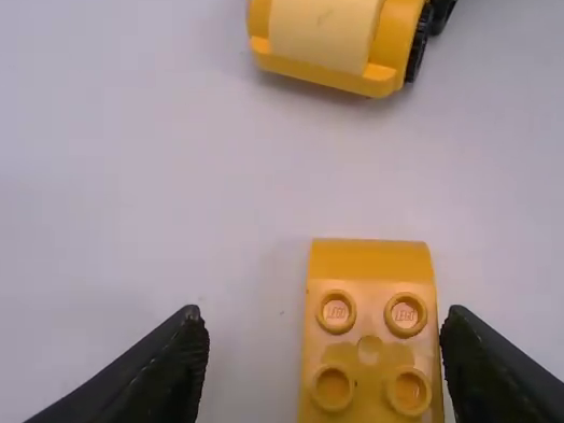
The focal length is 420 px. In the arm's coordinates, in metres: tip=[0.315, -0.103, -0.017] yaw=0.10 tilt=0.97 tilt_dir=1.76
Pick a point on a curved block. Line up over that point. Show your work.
Curved block: pixel (369, 349)
Where the gripper would land: (322, 330)
Offset right in the image ≈ 0.011 m
Offset up in the image ≈ -0.004 m
Image right, in the arm's axes = (cos(yaw), sin(yaw)) = (cos(0.10), sin(0.10)) = (0.995, 0.100)
Image up, in the arm's axes = (-sin(yaw), cos(yaw)) = (-0.100, 0.995)
Move = offset right × image right + offset up × image up = 0.011 × (0.995, 0.100) + (-0.004) × (-0.100, 0.995) = (0.011, -0.003) m
New position = tip + move = (0.315, -0.103) + (0.011, -0.003) = (0.326, -0.106) m
Length of the move = √(0.011² + (-0.003)²) = 0.011 m
Lined up before the move (within 0.02 m)? 0.011 < 0.02, so yes
